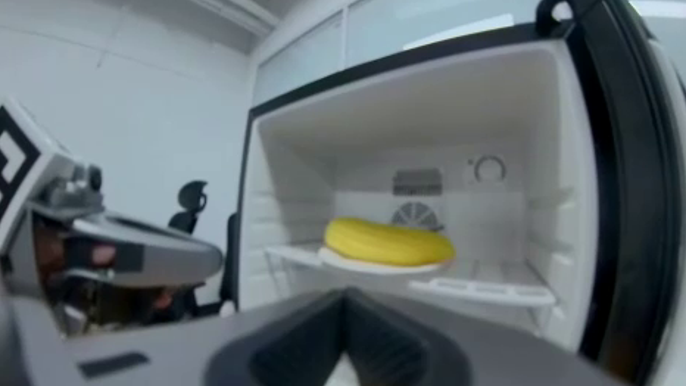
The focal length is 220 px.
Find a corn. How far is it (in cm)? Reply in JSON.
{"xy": [356, 239], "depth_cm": 24.5}
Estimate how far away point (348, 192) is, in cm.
43.2
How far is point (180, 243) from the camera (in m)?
0.123
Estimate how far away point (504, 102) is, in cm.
18.0
